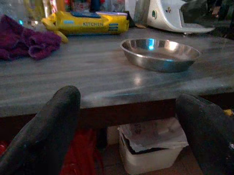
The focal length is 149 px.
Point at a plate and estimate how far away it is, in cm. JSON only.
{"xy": [158, 54], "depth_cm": 32.7}
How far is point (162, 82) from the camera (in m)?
0.231
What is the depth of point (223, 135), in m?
0.059
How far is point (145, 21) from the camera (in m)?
0.705
